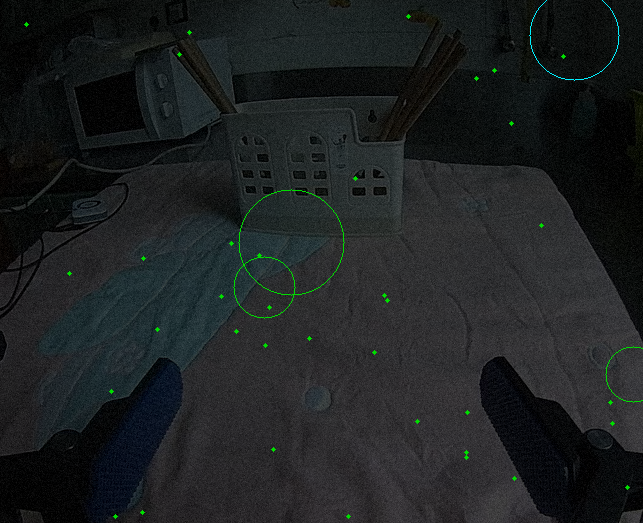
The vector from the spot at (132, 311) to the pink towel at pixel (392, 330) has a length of 24.8 cm.
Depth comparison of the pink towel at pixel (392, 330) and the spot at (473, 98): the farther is the spot at (473, 98).
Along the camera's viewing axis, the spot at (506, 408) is 9.0 cm out.
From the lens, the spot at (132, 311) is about 34.3 cm away.
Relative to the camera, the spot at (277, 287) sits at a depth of 35.9 cm.
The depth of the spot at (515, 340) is 27.2 cm.
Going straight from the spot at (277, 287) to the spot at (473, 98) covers 93.5 cm.
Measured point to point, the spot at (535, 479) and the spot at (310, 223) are 37.6 cm apart.
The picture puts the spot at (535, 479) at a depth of 6.8 cm.
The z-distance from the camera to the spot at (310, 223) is 42.7 cm.
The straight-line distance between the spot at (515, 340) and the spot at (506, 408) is 21.1 cm.
